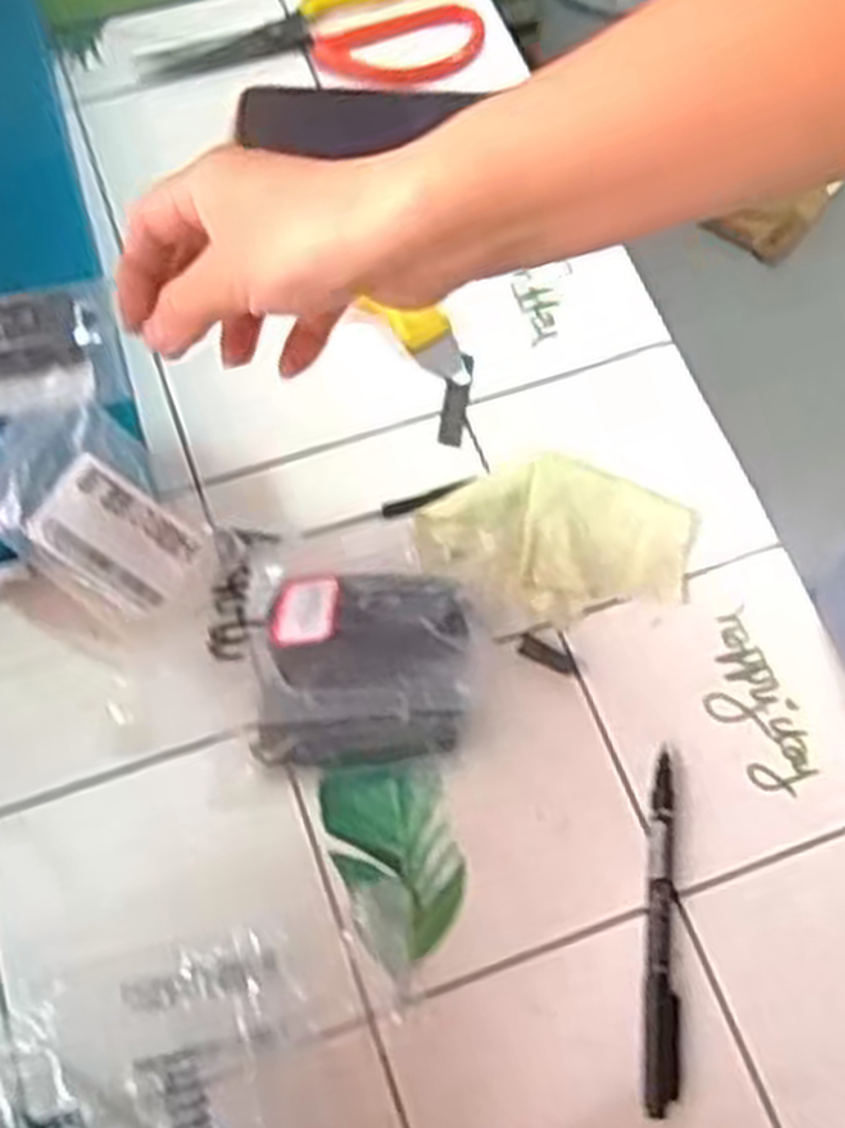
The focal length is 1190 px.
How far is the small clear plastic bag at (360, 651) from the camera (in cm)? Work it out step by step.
Edges: (209, 646), (477, 646)
Actual size across the view ≈ 10.5 cm
Size in the image = 477 - 209 = 268 px
Distance = focal length * actual size / size in the image = 1190 * 10.5 / 268 = 46.6 cm
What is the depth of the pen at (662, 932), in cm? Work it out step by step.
Edges: (662, 748), (662, 1119)
Actual size across the view ≈ 13.5 cm
Size in the image = 1119 - 748 = 371 px
Distance = focal length * actual size / size in the image = 1190 * 13.5 / 371 = 43.3 cm
